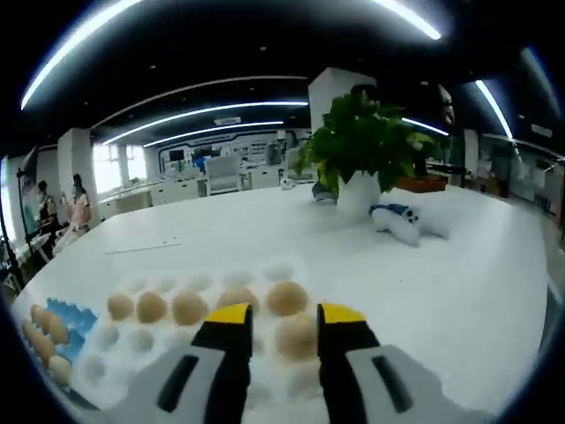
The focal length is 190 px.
**Question:** Tell me the distance from the viewpoint to the potted plant seen at (364, 150). Answer in millimetres.
**Answer:** 381 millimetres

**Question:** So how far away from us is the egg seen at (297, 336) in this picture? Answer in millimetres.
**Answer:** 130 millimetres

**Question:** The surface at (369, 236) or the surface at (320, 186): which one is farther away from the camera?
**Answer:** The surface at (320, 186)

**Question:** Is the distance from the camera to the surface at (367, 299) greater than the distance to the surface at (229, 200)? (yes/no)
**Answer:** No

**Question:** Depth of the surface at (152, 262) from the viewer? Answer in millimetres.
**Answer:** 315 millimetres

**Question:** Is the gap between the camera and the surface at (174, 318) smaller than 300 millimetres? (yes/no)
**Answer:** Yes

**Question:** How far are the potted plant seen at (364, 150) and the egg seen at (297, 336) from each other? Answer in millimetres.
**Answer:** 397 millimetres

**Question:** Looking at this photo, what's the depth of the surface at (189, 197)? Answer in millimetres.
**Answer:** 2327 millimetres

